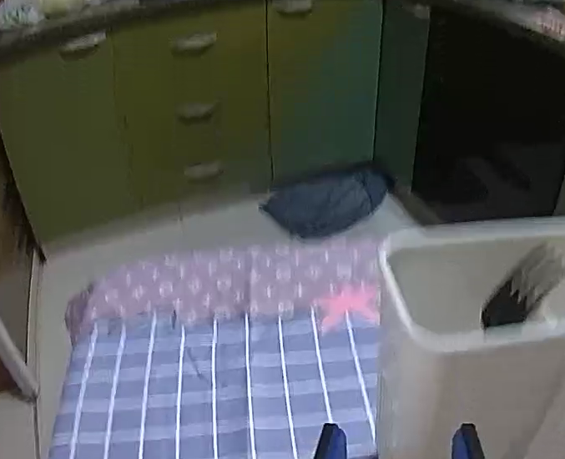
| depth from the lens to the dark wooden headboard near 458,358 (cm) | Not found |
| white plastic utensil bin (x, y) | 527,353 |
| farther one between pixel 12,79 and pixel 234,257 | pixel 12,79 |
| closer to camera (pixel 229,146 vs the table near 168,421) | table near 168,421 |
